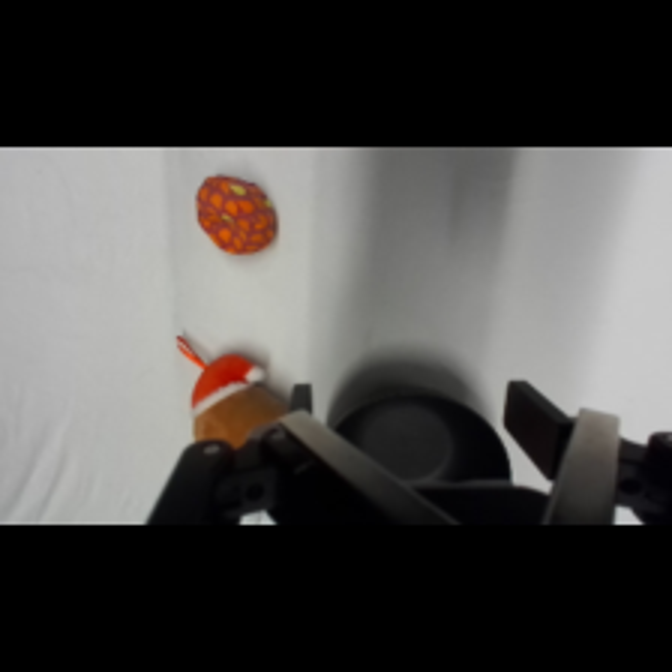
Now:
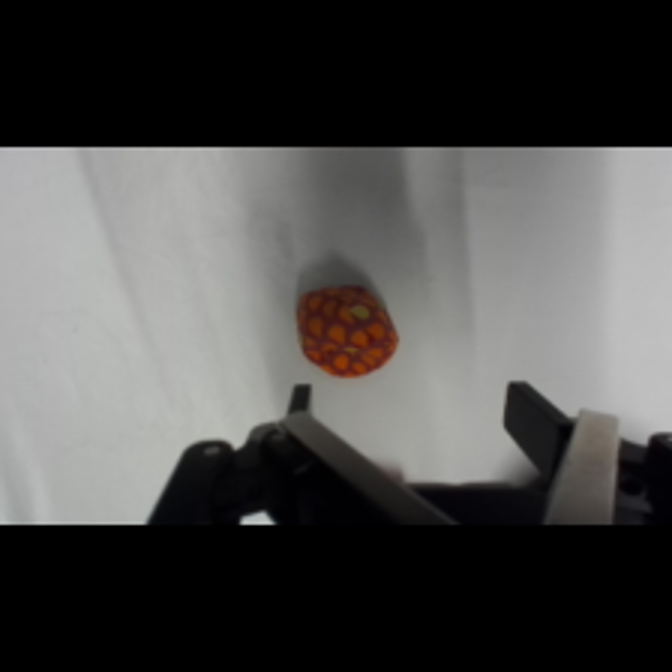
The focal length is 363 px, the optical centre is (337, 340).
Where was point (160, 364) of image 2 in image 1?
[99, 217]
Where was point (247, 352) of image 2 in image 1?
[167, 223]
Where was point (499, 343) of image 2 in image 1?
[360, 263]
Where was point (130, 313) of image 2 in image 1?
[85, 169]
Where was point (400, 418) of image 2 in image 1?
[275, 309]
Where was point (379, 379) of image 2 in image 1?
[264, 271]
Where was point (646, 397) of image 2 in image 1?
[469, 338]
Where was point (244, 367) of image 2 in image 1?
[162, 235]
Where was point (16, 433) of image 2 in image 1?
out of view
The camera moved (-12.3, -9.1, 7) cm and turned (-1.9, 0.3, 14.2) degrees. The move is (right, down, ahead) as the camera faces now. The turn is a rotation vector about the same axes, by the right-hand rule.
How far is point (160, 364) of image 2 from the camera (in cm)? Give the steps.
Match in image 1: (99, 217)
Lens distortion: small
Corrected for the turn = (99, 217) rotated by (1.9, -0.3, -14.2) degrees = (69, 267)
Shift in y = 267 − 364 = -97 px
Pixels from centre = 267 − 340 = -73 px
Depth = (focal length × move down − pixels from centre × move ahead) / shift = (363 × (-9.1) − (-73) × 7) / (-97) = (-3303.3 − (-511)) / (-97) = -2792.3 / (-97) = 28.8 cm
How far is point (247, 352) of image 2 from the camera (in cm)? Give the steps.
Match in image 1: (167, 223)
Lens distortion: small
Corrected for the turn = (167, 223) rotated by (1.9, -0.3, -14.2) degrees = (138, 256)
Shift in x = 138 − 247 = -109 px
Pixels from centre = 138 − 337 = -199 px
Depth = (focal length × move right − pixels from centre × move ahead) / shift = (363 × (-12.3) − (-199) × 7) / (-109) = (-4464.9 − (-1393)) / (-109) = -3071.9 / (-109) = 28.2 cm
